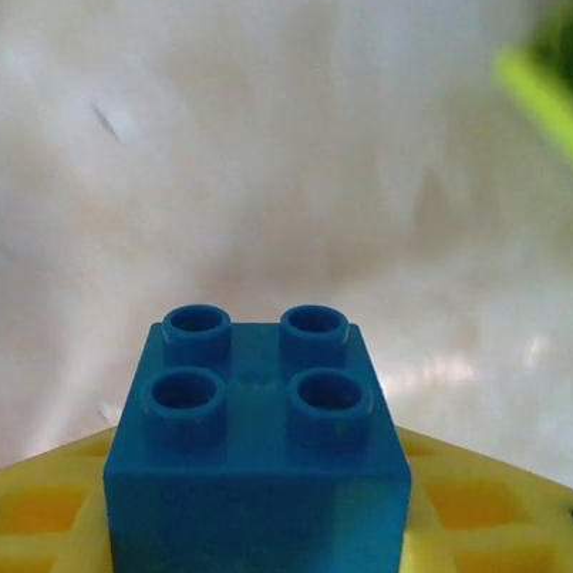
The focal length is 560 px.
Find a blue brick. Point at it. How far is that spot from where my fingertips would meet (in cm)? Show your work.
Where the fingertips would meet: pixel (244, 451), depth ≈ 9.3 cm
Blue brick: pixel (258, 461), depth ≈ 5.9 cm
Forward = object depth - fingertip depth = 5.9 - 9.3 = -3.4 cm
Right of the fingertips ≈ 0.1 cm
Down from the fingertips ≈ -1.2 cm
Total distance = √(forward² + right² + down²) = √((-3.4)² + 0.1² + (-1.2)²) = 3.6 cm
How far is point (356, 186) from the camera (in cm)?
13.2
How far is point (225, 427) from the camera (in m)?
0.06
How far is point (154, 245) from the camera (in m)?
0.14
